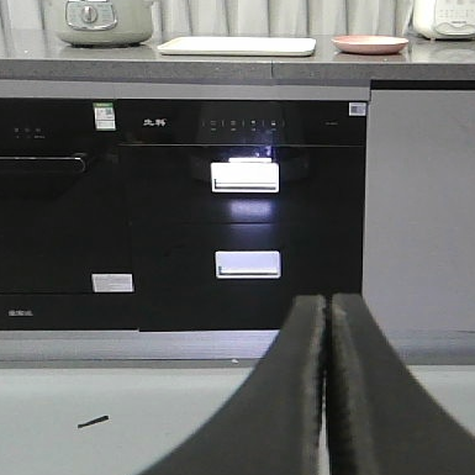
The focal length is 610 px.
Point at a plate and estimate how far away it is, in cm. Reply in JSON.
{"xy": [349, 43], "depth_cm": 151.9}
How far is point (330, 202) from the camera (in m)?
1.519
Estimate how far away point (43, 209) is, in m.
1.505
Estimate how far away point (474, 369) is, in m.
1.643
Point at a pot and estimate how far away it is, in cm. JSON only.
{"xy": [105, 16], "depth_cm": 151.2}
